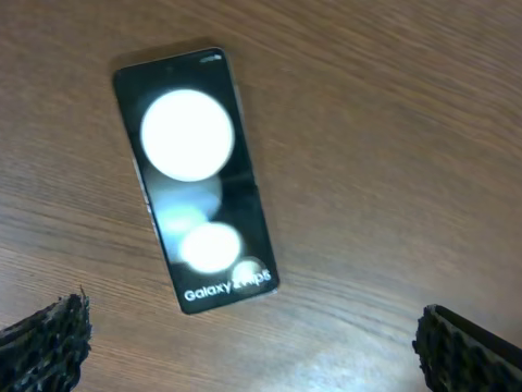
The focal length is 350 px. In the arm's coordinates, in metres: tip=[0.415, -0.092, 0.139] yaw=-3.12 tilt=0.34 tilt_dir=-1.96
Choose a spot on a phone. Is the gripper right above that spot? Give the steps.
Phone: at (178, 102)
Spot straight below the gripper: (229, 217)
Error right in the image ≈ -0.030 m
Error up in the image ≈ 0.073 m
Image right, in the arm's axes = (cos(yaw), sin(yaw)) = (cos(-3.12), sin(-3.12)) = (-1.000, -0.022)
Image up, in the arm's axes = (-sin(yaw), cos(yaw)) = (0.022, -1.000)
Move = error right * image right + error up * image up = -0.030 * (-1.000, -0.022) + 0.073 * (0.022, -1.000) = (0.032, -0.072) m
New position = tip + move = (0.415, -0.092) + (0.032, -0.072) = (0.447, -0.164) m
Distance to move = sqrt(0.032^2 + (-0.072)^2) = 0.079 m
Lined up (within 0.02 m)? 0.079 >= 0.02, so no
